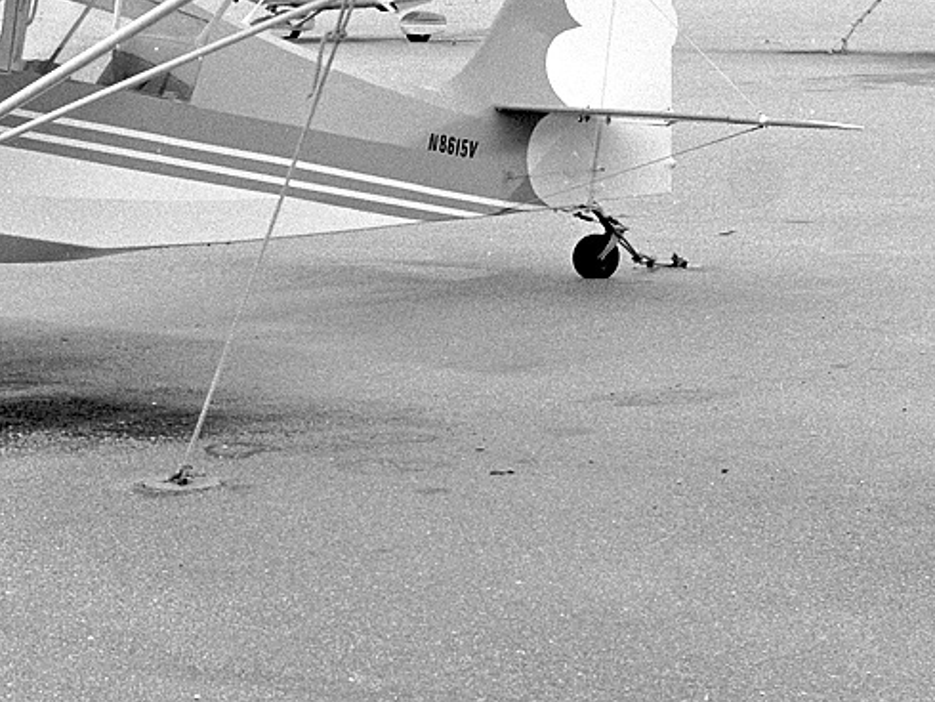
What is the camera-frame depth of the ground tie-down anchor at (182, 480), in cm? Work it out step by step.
Edges: (133, 491), (220, 480)
Physical size parallel to the image plane ≈ 26.3 cm
Size in the image = √((220 − 133)² + (491 − 480)²) = 88 px
Focal length ≈ 2120 px
Distance = focal length × physical size / size in the image = 2120 × 26.3 / 88 = 633.6 cm
